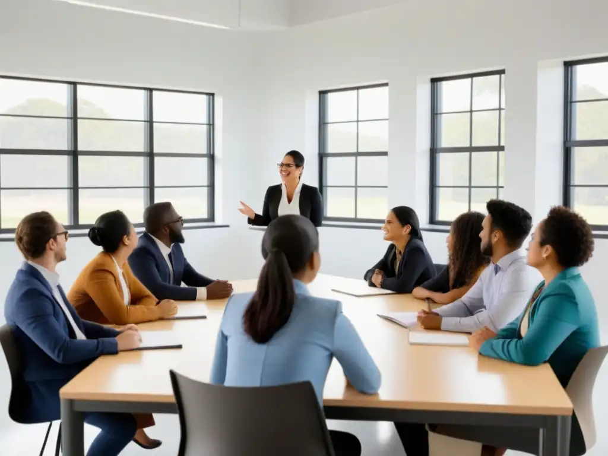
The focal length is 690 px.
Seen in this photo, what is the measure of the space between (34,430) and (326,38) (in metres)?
5.52

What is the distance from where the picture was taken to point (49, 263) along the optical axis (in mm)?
2623

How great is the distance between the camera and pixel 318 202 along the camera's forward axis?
5.64m

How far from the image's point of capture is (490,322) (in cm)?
289

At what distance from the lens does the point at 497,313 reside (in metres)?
2.86

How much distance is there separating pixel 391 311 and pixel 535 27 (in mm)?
3925

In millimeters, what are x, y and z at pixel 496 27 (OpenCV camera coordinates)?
(1789, -1871, 6469)

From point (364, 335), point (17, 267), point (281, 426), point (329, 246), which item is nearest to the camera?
point (281, 426)

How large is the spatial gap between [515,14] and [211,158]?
12.8 ft

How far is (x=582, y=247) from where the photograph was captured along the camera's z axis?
94.1 inches

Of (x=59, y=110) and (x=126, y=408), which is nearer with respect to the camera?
(x=126, y=408)

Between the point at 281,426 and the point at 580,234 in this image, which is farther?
the point at 580,234

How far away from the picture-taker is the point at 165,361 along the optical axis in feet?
8.12

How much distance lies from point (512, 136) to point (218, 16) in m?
2.93

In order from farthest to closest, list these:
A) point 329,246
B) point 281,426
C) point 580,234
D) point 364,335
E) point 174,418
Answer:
point 329,246 → point 174,418 → point 364,335 → point 580,234 → point 281,426

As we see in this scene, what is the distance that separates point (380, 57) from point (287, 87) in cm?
135

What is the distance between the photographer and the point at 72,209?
7.35 metres

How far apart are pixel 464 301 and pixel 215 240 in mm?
5261

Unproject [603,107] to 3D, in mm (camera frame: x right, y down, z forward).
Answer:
(2676, -1080, 6207)

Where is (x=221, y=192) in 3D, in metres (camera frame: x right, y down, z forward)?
(-1.01, -0.44, 8.43)

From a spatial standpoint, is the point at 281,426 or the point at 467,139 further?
the point at 467,139

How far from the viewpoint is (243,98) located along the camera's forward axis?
844cm

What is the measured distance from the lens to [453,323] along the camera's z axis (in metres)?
2.96
